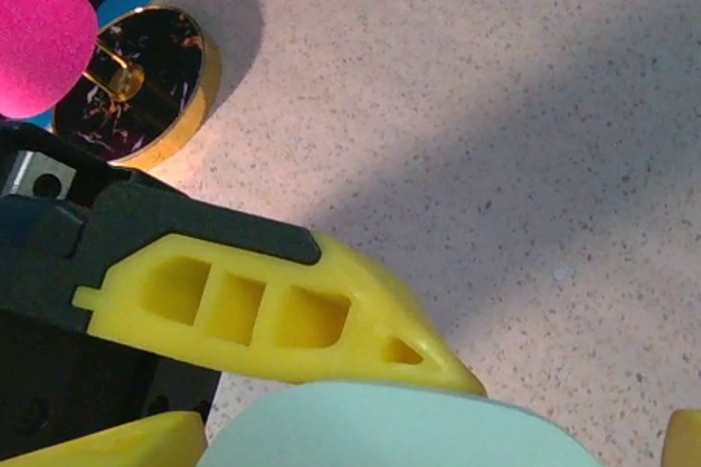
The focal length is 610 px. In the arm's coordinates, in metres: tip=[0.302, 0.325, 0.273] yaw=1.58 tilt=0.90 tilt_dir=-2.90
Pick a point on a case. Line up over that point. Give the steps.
Case: at (410, 466)
Spot straight below the gripper: (434, 442)
Error right in the image ~ 0.002 m
Error up in the image ~ -0.004 m
Image right, in the arm's axes = (cos(yaw), sin(yaw)) = (cos(1.58), sin(1.58)) = (-0.009, 1.000)
Image up, in the arm's axes = (-sin(yaw), cos(yaw)) = (-1.000, -0.009)
Move = error right * image right + error up * image up = 0.002 * (-0.009, 1.000) + (-0.004) * (-1.000, -0.009) = (0.004, 0.002) m
Goal = tip + move = (0.302, 0.325) + (0.004, 0.002) = (0.306, 0.327) m
Length of the move = sqrt(0.004**2 + 0.002**2) = 0.004 m
Lined up before the move (within 0.02 m)? 0.004 < 0.02, so yes
